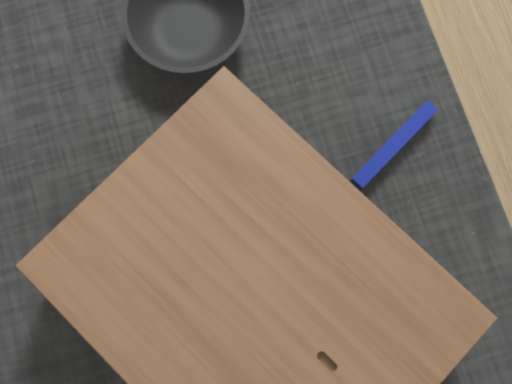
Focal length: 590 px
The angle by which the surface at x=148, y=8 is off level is 47 deg.
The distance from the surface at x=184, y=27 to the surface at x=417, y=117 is 15.3 centimeters.
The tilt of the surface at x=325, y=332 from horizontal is 0 deg.
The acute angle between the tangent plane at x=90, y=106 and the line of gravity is 90 deg.
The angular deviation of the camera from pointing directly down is 12 deg.
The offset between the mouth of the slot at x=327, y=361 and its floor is 0.3 centimeters.
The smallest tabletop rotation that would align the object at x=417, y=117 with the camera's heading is 39 deg.
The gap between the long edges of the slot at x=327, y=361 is 0.4 centimeters.
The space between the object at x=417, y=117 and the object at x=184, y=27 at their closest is 10.1 centimeters.
